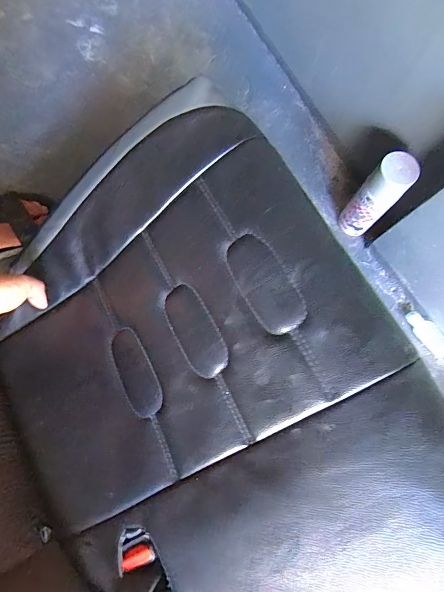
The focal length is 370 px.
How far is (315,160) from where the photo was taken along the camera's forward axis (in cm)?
84.4

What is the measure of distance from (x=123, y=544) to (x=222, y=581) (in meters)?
0.130

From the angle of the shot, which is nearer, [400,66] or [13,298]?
[13,298]

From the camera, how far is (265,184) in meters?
0.433

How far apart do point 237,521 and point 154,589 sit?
133 mm

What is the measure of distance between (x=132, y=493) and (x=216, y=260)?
0.995 feet

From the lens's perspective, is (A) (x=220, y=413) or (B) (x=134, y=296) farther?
(B) (x=134, y=296)

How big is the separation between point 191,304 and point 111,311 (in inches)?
5.14

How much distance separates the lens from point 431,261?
2.151 feet

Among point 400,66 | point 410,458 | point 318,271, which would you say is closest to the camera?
point 410,458

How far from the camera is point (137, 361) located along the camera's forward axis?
479 millimetres

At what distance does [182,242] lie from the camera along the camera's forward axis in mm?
450

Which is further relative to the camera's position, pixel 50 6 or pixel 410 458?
pixel 50 6

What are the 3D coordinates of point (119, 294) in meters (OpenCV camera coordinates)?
(-0.139, -0.002, 0.497)

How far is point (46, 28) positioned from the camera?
82.7cm

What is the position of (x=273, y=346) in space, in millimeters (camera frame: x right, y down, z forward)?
(55, 54, 393)

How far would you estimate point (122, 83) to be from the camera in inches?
32.70

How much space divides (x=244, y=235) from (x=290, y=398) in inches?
7.32

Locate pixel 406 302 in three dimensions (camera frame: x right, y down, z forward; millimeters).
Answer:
(387, 13, 766)

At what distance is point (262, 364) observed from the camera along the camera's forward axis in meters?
0.396

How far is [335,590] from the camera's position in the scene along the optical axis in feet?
1.121

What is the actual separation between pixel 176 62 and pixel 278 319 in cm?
75.2

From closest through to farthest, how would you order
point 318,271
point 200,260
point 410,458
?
point 410,458 → point 318,271 → point 200,260
